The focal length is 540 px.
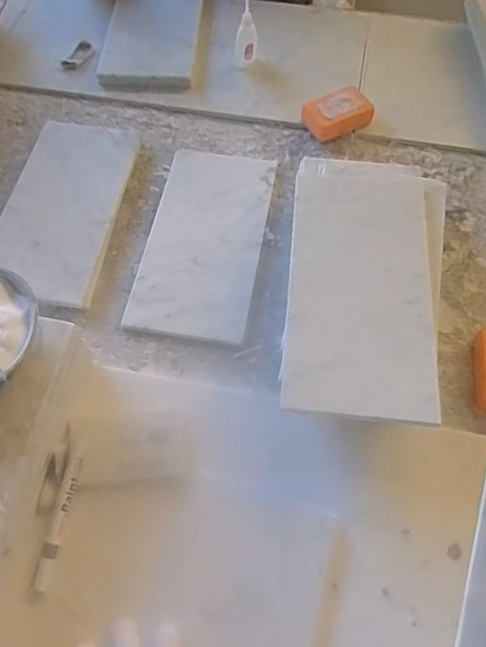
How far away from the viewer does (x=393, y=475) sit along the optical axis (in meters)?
0.566

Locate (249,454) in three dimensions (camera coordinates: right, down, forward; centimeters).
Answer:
(0.7, 13.7, 56.2)

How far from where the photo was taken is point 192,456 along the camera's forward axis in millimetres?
560

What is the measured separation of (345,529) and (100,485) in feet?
0.831

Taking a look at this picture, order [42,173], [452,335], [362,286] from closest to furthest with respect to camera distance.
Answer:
[362,286]
[452,335]
[42,173]

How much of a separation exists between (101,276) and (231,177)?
0.231 metres

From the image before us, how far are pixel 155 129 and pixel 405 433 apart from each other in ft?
1.866

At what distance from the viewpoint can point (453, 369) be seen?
644mm

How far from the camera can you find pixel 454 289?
0.704m

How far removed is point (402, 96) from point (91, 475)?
0.726 meters

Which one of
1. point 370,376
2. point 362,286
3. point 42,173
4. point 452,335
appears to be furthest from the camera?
point 42,173

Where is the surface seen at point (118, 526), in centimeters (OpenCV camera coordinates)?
(-12.4, 20.2, 53.1)

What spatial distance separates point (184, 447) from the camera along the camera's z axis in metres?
0.567

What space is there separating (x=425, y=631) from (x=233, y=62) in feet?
2.681

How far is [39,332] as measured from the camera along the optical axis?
548 mm

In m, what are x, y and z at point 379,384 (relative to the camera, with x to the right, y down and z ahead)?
(0.132, 0.059, 0.525)

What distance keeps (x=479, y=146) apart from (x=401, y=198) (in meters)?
0.268

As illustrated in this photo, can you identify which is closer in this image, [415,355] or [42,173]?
[415,355]

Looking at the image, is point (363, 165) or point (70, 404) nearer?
point (70, 404)

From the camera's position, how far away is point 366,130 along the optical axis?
32.23 inches

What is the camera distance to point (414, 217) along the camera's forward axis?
0.628 meters

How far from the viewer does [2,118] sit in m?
0.828

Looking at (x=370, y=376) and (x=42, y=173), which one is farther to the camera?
(x=42, y=173)
